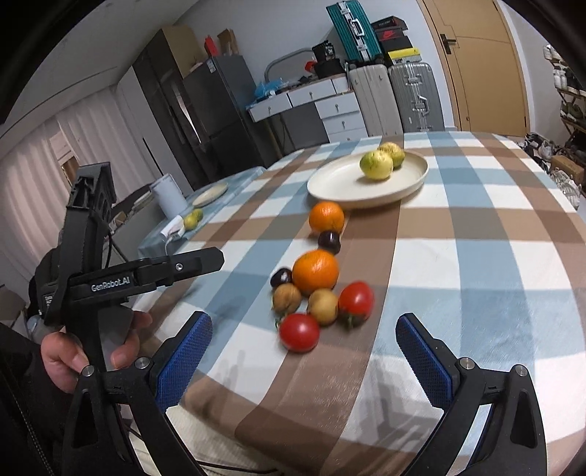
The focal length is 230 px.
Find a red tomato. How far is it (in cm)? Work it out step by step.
Position in the image: (297, 329)
Edges: (278, 333), (319, 333)
Apparent size = 319 − 278 = 41 px
True size ≈ 3.0 cm
Distance = focal length × true size / apparent size = 230 × 3.0 / 41 = 16.8 cm
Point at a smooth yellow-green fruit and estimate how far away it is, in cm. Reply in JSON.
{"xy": [377, 162], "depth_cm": 30.6}
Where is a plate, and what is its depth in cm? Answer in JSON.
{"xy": [214, 192], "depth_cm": 98.8}
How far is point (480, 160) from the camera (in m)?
0.29
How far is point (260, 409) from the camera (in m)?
0.14
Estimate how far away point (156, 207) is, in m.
1.15
